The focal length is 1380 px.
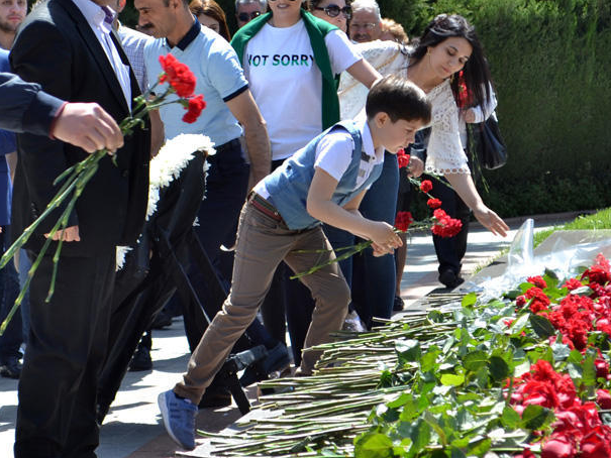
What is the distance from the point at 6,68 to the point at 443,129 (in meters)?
2.62

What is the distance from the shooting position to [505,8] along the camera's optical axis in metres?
15.2

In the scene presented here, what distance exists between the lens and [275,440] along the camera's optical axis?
3.91 meters

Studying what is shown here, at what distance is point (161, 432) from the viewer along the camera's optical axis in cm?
575

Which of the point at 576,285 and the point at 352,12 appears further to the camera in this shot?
the point at 352,12

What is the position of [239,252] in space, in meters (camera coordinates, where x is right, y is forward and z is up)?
(-0.26, 5.46, -0.09)

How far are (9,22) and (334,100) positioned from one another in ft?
5.87

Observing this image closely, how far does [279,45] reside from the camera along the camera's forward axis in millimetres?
6937

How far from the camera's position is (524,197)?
15428 millimetres

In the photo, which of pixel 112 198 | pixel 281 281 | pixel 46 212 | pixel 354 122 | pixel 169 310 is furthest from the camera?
pixel 169 310

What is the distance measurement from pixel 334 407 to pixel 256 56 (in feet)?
10.2

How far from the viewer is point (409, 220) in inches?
222

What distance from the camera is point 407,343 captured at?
5.02 metres

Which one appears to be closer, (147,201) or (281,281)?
(147,201)

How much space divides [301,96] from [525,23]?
8.97 m

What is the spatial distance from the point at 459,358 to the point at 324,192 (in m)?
1.12

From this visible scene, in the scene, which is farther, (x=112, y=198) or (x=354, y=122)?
(x=354, y=122)

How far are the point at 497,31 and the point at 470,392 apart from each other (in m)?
11.8

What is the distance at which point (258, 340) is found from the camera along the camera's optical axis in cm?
638

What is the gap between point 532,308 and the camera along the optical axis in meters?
4.81

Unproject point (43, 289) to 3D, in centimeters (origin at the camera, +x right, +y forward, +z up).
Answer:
(-87, 458, -20)

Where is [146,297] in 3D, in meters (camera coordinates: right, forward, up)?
(-0.64, 5.58, -0.28)

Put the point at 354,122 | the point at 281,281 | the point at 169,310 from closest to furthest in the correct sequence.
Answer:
the point at 354,122 → the point at 281,281 → the point at 169,310
